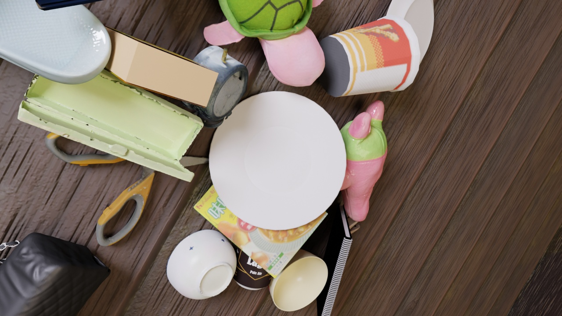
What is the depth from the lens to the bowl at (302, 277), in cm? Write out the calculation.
Opposite edges: (321, 258), (277, 307)
Real span across the view ≈ 12.6 cm
Apparent span = √((321 − 277)² + (307 − 258)²) = 66 px
Focal length ≈ 400 px
Distance from the camera = focal length × real span ÷ apparent span = 400 × 12.6 ÷ 66 = 76.4 cm
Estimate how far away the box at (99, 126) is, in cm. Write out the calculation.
Opposite edges: (30, 83), (192, 143)
Real span across the view ≈ 19.5 cm
Apparent span = √((192 − 30)² + (143 − 83)²) = 173 px
Distance from the camera = focal length × real span ÷ apparent span = 400 × 19.5 ÷ 173 = 45.1 cm
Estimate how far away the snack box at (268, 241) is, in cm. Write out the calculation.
Opposite edges: (211, 186), (294, 254)
Real span across the view ≈ 16.8 cm
Apparent span = √((294 − 211)² + (254 − 186)²) = 107 px
Distance from the camera = focal length × real span ÷ apparent span = 400 × 16.8 ÷ 107 = 62.8 cm
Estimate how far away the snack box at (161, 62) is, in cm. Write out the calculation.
Opposite edges: (111, 52), (212, 92)
Real span across the view ≈ 11.9 cm
Apparent span = √((212 − 111)² + (92 − 52)²) = 109 px
Distance from the camera = focal length × real span ÷ apparent span = 400 × 11.9 ÷ 109 = 43.7 cm
